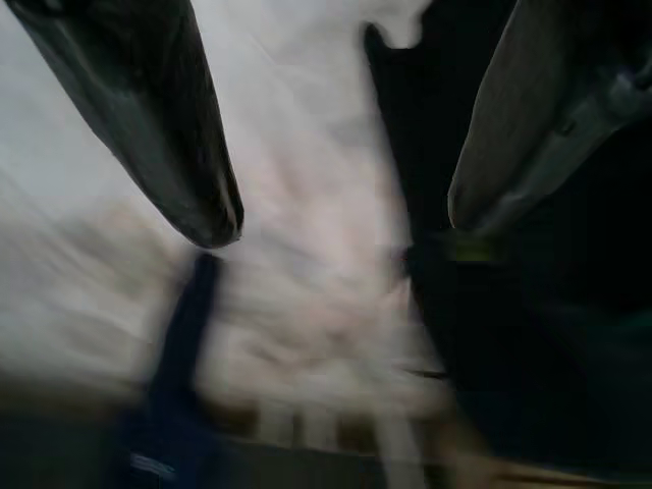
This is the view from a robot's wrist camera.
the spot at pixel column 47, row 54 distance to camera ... 65 mm.
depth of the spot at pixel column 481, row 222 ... 92 mm.
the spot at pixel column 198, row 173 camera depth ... 69 mm.
